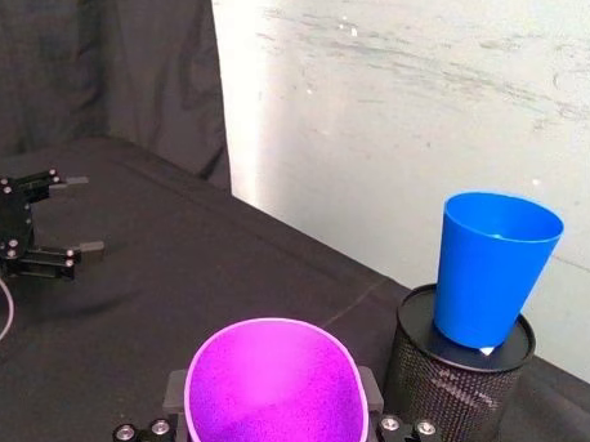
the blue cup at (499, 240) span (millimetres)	95
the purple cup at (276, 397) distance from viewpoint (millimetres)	174
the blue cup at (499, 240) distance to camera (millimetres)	264
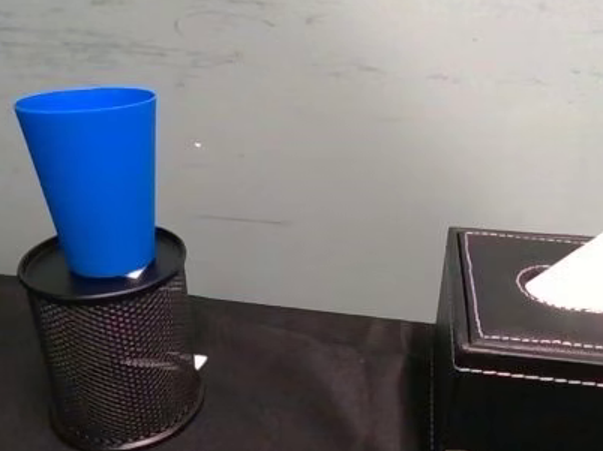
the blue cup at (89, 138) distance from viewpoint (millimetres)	247
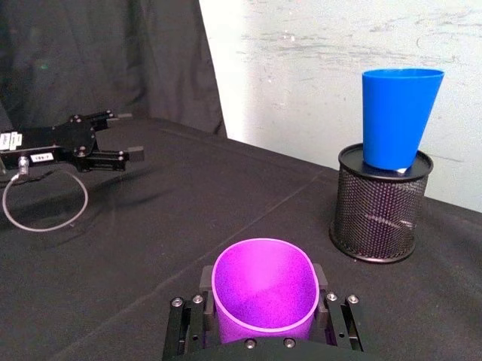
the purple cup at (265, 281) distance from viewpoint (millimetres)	174
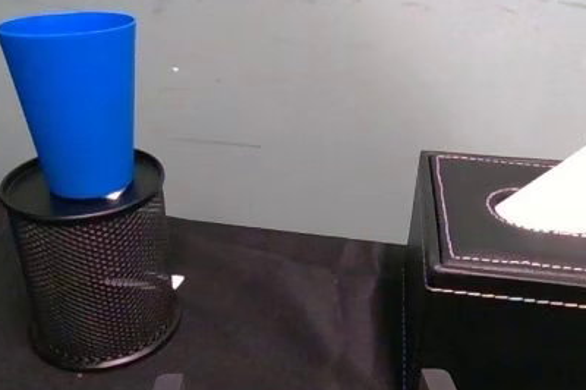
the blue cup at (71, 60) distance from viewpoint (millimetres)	246
